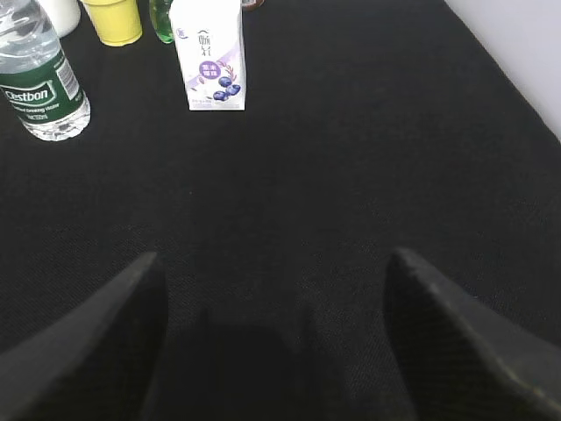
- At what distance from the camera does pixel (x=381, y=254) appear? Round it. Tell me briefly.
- Pixel (x=381, y=254) has a depth from the camera of 30 centimeters.
